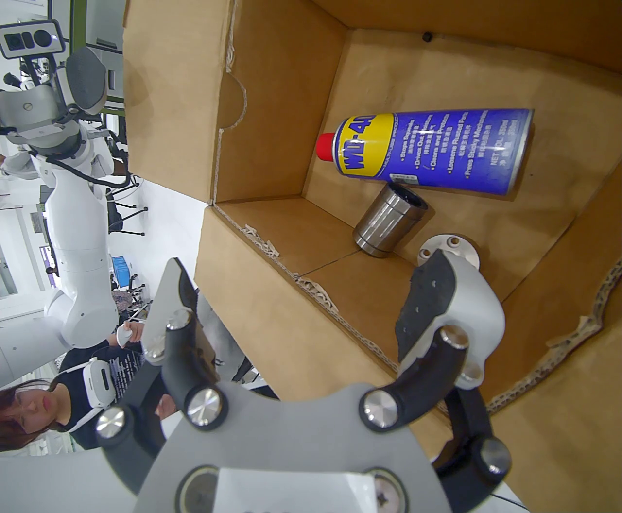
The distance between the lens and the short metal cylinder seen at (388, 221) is 9.6 in.
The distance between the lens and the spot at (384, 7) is 7.4 in.
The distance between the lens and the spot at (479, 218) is 8.6 in.
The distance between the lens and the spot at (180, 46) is 8.2 in.
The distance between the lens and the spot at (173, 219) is 91.8 in.
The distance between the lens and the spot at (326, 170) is 12.9 in.
